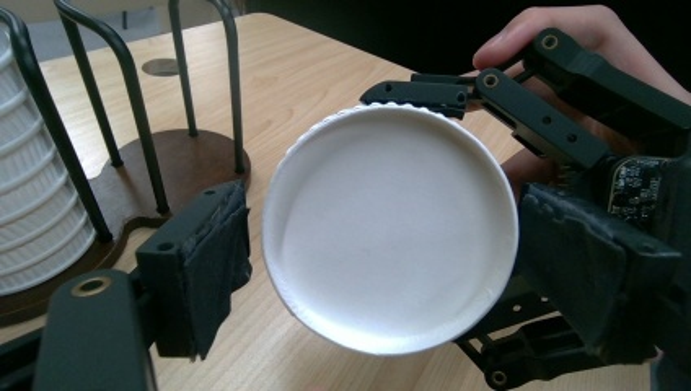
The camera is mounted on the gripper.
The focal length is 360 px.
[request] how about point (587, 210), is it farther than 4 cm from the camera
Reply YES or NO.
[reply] YES
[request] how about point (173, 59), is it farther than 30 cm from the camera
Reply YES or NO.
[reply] YES
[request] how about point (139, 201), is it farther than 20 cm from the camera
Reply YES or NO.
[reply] YES
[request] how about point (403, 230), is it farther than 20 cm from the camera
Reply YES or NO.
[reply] NO
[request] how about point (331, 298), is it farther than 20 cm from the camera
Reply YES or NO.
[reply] NO
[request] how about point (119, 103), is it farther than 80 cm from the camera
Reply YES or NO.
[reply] NO
